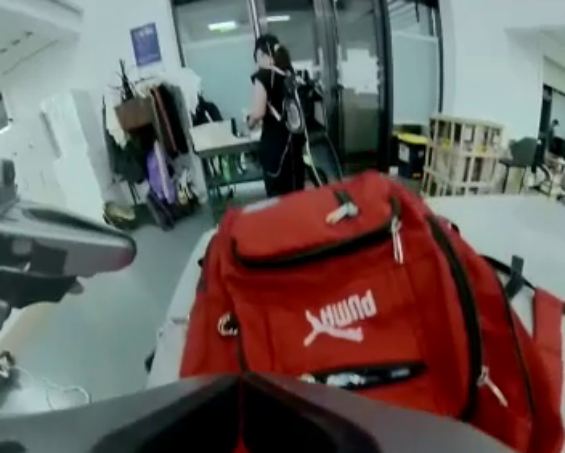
Query: Between pixel <23, 253> and the backpack located at <360, 296>, what's the distance? Tell me briefly.
Result: 286 mm or so.
Query: Give the 3D distance separating pixel <100, 203> and pixel <249, 217>. Tell me briefly.
Result: Roughly 2680 mm.
Query: Depth estimate for pixel <100, 203>, please. Tell me briefly.
Result: 2188 mm.
Query: is the backpack located at <360, 296> closer than 500 mm to the camera
Answer yes or no.
Result: Yes.
Query: Camera-to-pixel <23, 253> range? Tell me briefly.
Result: Looks like 98 mm.
Query: i need the depth for pixel <90, 296>
Answer in a sentence.
Result: The camera is 1419 mm from pixel <90, 296>.
Query: For this photo, is pixel <456, 359> or pixel <215, 285> closer to the camera? Tell me briefly.
Result: Pixel <456, 359>.
Query: How much distance separates the camera from pixel <345, 98>? Tell me briefly.
Result: Estimated at 3026 mm.
